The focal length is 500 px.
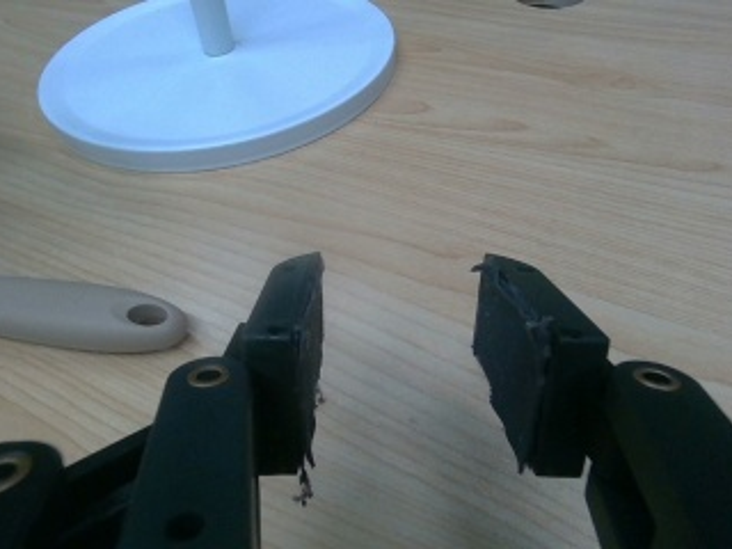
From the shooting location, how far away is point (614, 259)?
0.189m

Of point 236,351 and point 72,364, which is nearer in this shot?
point 236,351

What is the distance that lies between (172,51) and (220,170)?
0.117m

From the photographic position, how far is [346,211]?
212 mm

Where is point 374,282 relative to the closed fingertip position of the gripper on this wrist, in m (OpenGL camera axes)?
(-0.003, 0.003, -0.074)

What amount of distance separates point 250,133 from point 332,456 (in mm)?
155

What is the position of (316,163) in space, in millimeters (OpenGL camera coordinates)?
(-23, 52, -235)

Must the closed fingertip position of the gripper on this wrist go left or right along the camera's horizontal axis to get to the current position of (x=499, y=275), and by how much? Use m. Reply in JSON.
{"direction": "right", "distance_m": 0.019}

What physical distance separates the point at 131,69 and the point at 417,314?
233 mm

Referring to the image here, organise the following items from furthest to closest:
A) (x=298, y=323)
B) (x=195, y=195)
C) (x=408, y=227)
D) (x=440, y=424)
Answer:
(x=195, y=195), (x=408, y=227), (x=440, y=424), (x=298, y=323)

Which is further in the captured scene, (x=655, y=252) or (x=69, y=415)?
(x=655, y=252)

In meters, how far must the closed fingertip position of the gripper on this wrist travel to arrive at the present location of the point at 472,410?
0.060

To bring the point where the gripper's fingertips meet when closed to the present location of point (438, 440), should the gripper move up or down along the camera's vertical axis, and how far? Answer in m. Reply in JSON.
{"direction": "down", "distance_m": 0.043}

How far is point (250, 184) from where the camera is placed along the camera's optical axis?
227 mm

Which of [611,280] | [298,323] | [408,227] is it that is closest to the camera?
[298,323]

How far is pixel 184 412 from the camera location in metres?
0.063

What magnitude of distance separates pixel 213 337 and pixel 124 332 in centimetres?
2.9

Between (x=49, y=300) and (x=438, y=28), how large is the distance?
0.274 metres

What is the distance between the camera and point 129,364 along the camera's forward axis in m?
0.168

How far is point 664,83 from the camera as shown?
264mm

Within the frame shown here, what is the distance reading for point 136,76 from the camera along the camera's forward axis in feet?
0.920

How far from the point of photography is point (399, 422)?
0.151 m

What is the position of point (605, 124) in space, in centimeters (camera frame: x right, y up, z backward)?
(11.6, 7.3, -24.4)

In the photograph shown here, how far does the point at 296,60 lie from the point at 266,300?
0.233 metres

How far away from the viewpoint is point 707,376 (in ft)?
0.513

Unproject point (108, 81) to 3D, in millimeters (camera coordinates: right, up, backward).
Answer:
(-147, 110, -278)

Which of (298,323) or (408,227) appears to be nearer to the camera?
(298,323)
